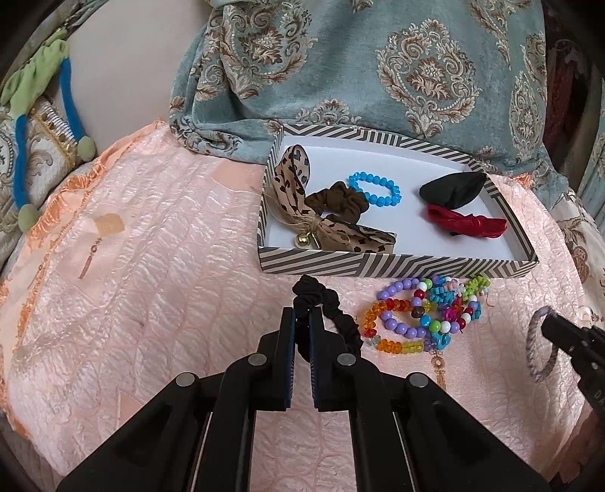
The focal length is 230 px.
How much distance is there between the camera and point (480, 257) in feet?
0.70

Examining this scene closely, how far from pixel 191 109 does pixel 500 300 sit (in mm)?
527

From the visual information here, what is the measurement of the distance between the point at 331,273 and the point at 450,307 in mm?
107

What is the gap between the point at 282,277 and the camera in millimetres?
187

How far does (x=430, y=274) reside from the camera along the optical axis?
0.19m

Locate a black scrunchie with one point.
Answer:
(328,302)

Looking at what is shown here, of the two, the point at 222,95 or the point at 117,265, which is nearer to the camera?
the point at 117,265

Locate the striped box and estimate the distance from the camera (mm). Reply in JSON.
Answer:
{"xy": [377, 265], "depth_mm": 176}

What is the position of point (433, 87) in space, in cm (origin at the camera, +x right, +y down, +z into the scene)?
(23.7, -30.1, 29.0)

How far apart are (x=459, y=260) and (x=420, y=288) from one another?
44 mm

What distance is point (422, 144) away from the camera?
30.4 centimetres

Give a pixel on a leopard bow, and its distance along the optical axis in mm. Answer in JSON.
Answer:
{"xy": [299, 196], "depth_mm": 197}

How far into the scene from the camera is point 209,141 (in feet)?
1.06

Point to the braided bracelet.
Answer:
(537,352)

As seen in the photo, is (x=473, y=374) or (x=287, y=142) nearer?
(x=473, y=374)

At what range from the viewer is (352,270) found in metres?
0.18

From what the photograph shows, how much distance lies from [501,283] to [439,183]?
14.4cm

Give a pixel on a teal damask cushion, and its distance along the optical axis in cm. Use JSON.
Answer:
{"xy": [377, 69], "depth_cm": 28.7}

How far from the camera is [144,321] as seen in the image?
0.450ft

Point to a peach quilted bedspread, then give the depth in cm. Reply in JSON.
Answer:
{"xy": [150, 265], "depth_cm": 16.4}

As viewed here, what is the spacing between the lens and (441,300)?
16.9 centimetres

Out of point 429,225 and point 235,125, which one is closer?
point 429,225

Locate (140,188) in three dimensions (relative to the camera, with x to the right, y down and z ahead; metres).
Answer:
(-0.226, -0.091, 0.257)
